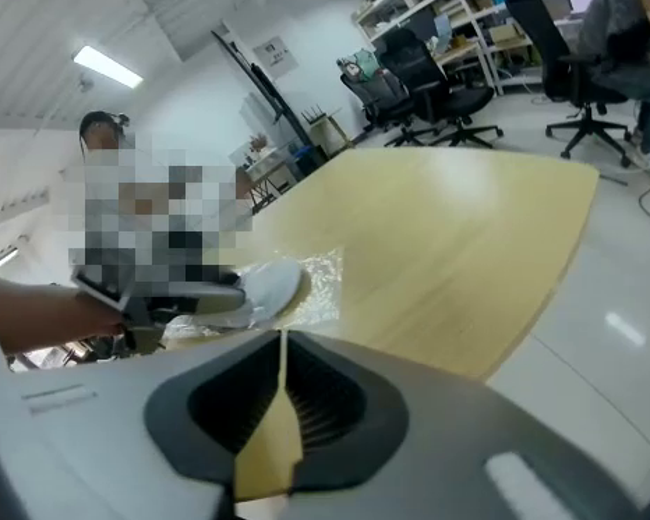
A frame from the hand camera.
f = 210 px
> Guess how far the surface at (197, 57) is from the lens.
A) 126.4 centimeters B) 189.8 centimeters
B) 189.8 centimeters
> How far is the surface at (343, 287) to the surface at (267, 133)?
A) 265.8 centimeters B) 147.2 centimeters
A) 265.8 centimeters
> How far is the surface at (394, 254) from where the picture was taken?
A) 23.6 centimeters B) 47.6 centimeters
A) 23.6 centimeters
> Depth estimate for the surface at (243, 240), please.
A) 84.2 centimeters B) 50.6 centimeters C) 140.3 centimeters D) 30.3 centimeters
B) 50.6 centimeters
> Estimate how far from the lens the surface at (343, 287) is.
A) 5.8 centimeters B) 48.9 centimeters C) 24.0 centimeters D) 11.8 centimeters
C) 24.0 centimeters
